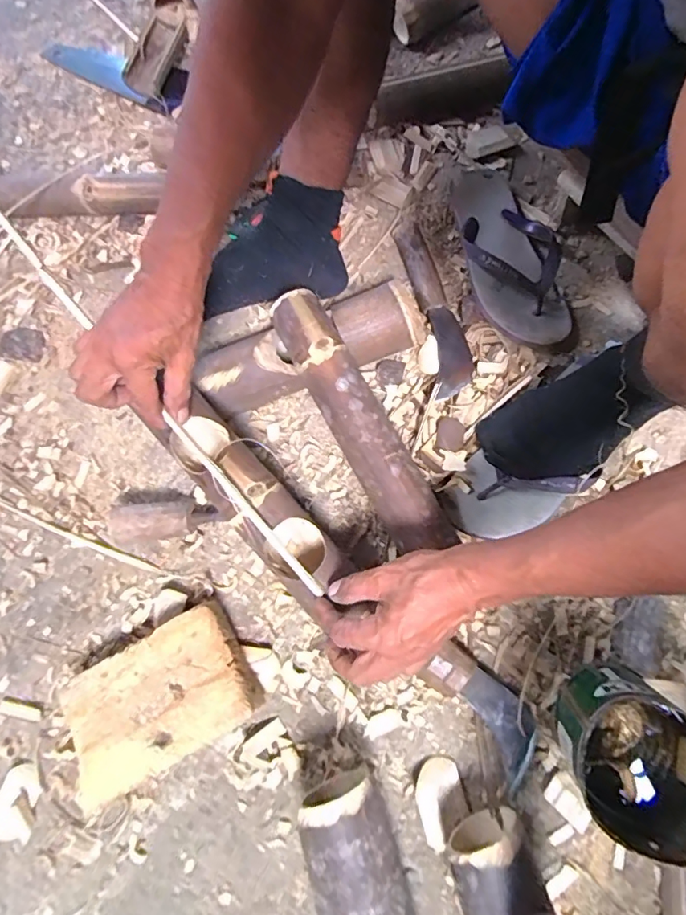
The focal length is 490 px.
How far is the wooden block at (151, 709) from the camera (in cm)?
47.2
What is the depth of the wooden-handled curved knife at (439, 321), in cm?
61.0
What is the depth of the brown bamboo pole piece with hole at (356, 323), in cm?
58.2
